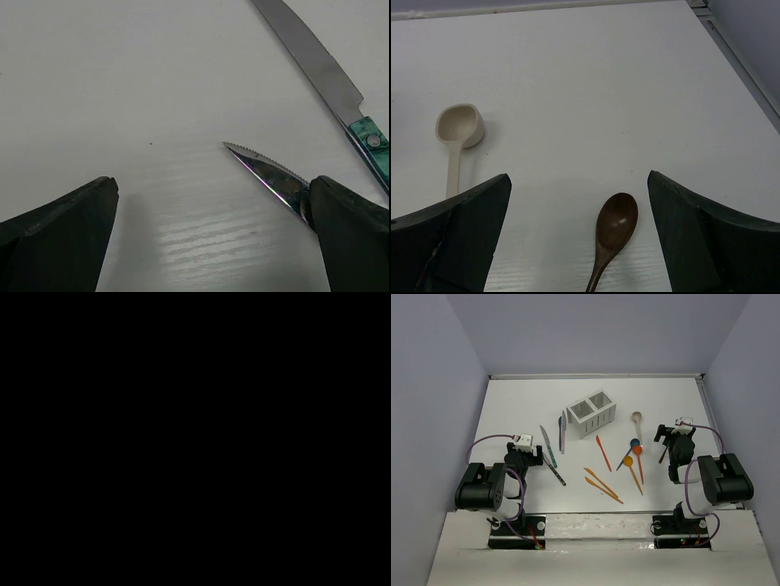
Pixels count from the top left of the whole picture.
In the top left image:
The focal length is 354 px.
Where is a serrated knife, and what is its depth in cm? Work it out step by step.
Location: (262, 171)
Endpoints: (267, 187), (285, 168)
Size in pixels = sqrt((285 - 267)^2 + (187 - 168)^2) = 26 px
True size ≈ 1.2 cm
Distance = focal length * true size / size in pixels = 354 * 1.2 / 26 = 16.3 cm
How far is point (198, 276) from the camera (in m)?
0.15
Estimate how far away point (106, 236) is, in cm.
13.9
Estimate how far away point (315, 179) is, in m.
0.15
